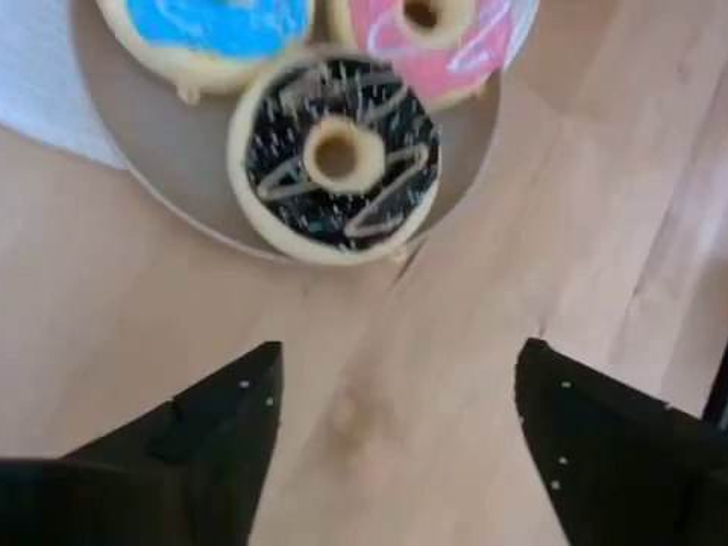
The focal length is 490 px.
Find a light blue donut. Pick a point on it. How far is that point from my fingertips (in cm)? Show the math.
Where the fingertips would meet: at (383, 364), depth ~ 11.0 cm
Light blue donut: at (240, 29), depth ~ 17.9 cm
Ahead = object depth - fingertip depth = 17.9 - 11.0 = 6.9 cm
Right of the fingertips ~ -4.6 cm
Down from the fingertips ~ -11.0 cm
Total distance = sqrt(ahead**2 + right**2 + down**2) = sqrt(6.9**2 + (-4.6)**2 + (-11.0)**2) = 13.8 cm
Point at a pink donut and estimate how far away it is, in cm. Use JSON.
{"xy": [446, 69], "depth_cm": 20.7}
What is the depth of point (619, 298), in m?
0.290
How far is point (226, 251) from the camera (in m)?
0.208
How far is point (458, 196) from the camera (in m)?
0.225
